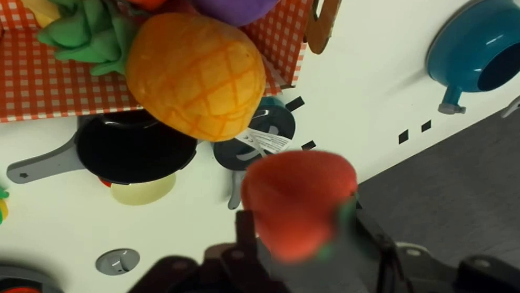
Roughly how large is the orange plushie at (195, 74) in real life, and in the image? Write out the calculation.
True size ~ 9.4 cm
Opposite edges: (131, 48), (259, 101)
Apparent size = sqrt((259 - 131)**2 + (101 - 48)**2) = 139 px
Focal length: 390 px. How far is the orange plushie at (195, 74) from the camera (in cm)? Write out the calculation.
Depth = focal length * true size / apparent size = 390 * 9.4 / 139 = 26.4 cm
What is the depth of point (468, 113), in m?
0.68
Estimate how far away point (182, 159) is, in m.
0.42
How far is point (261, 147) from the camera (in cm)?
31.5
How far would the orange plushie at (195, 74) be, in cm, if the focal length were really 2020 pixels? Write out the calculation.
Depth = focal length * true size / apparent size = 2020 * 9.4 / 139 = 136.6 cm
